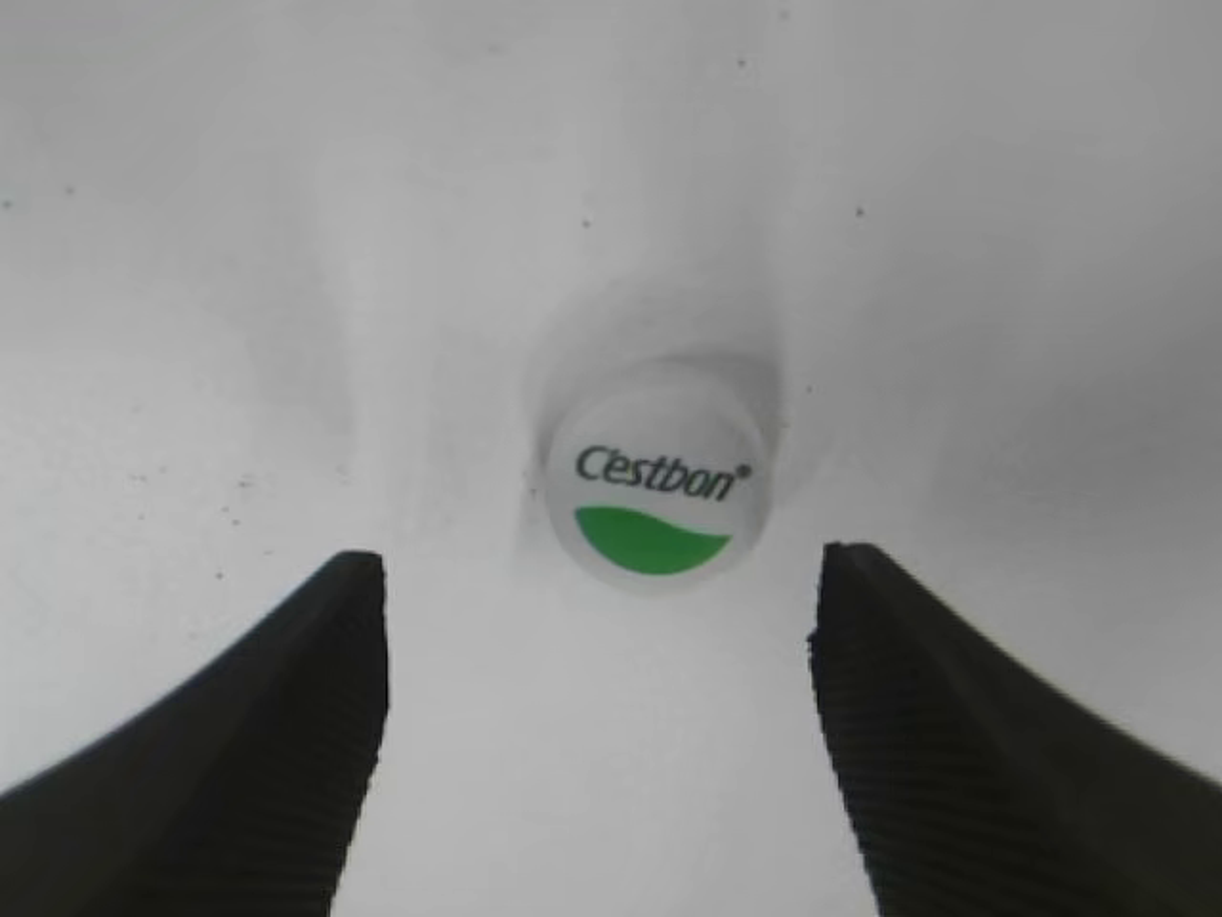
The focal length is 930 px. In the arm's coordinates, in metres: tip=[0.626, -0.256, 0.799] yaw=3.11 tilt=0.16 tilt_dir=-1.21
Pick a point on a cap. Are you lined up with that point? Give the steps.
Cap: at (653, 488)
Spot straight below the gripper: (610, 577)
Gap right in the image ≈ 0.006 m
Gap up in the image ≈ 0.017 m
Image right, in the arm's axes = (cos(yaw), sin(yaw)) = (cos(3.11), sin(3.11)) = (-1.000, 0.032)
Image up, in the arm's axes = (-sin(yaw), cos(yaw)) = (-0.032, -1.000)
Move = gap right × image right + gap up × image up = 0.006 × (-1.000, 0.032) + 0.017 × (-0.032, -1.000) = (-0.007, -0.017) m
Target = tip + move = (0.626, -0.256) + (-0.007, -0.017) = (0.619, -0.273) m
Length of the move = √((-0.007)² + (-0.017)²) = 0.018 m
Lined up (within 0.02 m)? 0.018 < 0.02, so yes
